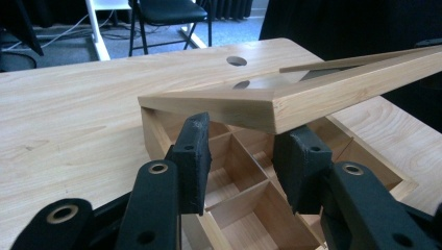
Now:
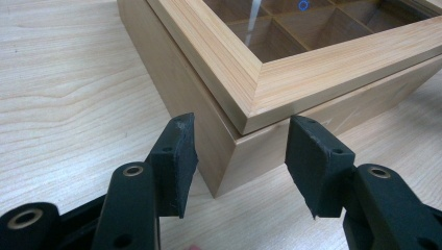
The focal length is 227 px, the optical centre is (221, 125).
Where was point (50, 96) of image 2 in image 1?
hidden
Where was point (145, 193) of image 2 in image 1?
on the gripper
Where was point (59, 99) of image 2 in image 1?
hidden
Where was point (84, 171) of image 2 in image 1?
out of view
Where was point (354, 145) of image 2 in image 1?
out of view
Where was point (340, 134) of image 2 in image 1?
out of view
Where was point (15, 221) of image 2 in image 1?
on the gripper
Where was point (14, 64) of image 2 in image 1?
hidden
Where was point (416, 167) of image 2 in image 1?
out of view
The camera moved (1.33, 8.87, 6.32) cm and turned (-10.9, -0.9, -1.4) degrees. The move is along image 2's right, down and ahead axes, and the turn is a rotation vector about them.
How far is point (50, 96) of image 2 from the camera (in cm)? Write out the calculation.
Match in image 1: hidden, so can't triangulate
Estimated depth ≈ 18.2 cm
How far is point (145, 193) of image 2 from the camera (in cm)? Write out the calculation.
Match in image 1: it moves with the camera, so can't triangulate
Estimated depth ≈ 6.1 cm
